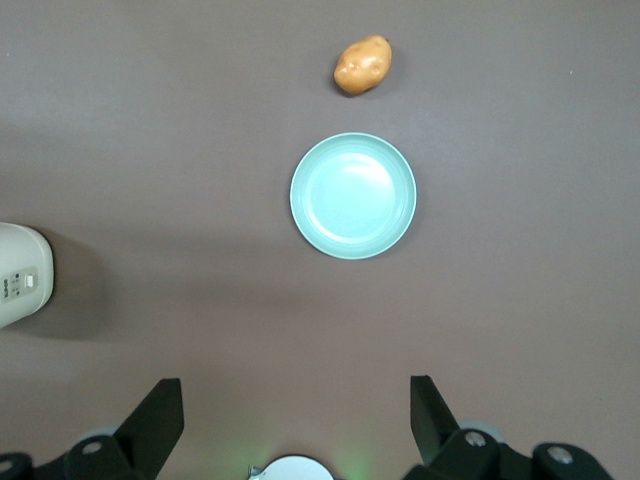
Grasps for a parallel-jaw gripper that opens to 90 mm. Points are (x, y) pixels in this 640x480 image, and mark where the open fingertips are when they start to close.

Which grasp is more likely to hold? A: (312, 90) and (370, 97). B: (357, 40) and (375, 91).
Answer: B

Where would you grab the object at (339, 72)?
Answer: [[351, 41], [374, 95]]

